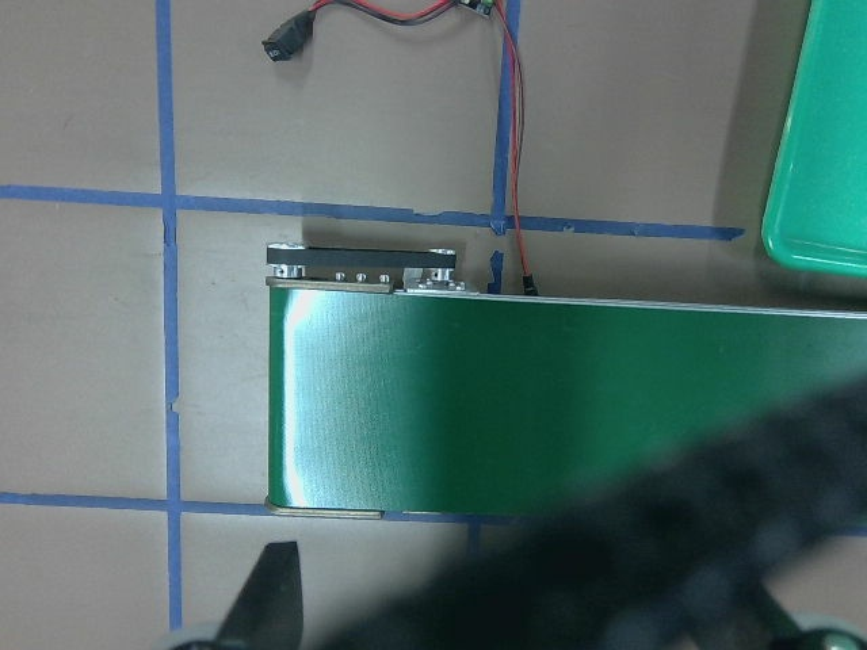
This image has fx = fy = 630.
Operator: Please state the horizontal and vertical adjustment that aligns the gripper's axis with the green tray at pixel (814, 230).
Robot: Right: 27.3 centimetres, up: 9.7 centimetres.
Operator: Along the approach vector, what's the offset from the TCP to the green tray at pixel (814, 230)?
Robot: Roughly 32.3 centimetres.
